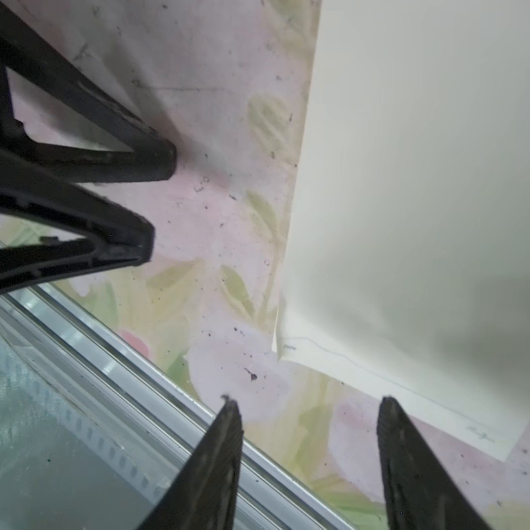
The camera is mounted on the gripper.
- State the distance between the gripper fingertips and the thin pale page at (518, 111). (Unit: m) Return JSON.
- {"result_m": 0.100}
